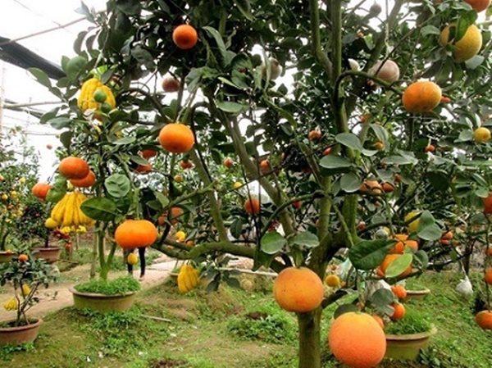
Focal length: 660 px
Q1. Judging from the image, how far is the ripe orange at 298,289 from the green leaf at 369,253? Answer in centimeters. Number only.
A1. 18.2

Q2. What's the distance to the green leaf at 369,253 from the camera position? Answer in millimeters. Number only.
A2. 1289

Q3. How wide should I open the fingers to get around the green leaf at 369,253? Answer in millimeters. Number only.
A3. 57

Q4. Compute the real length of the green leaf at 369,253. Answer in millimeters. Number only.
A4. 95

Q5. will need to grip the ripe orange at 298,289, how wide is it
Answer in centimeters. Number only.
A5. 9.3

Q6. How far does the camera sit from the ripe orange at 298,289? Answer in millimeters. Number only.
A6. 1382

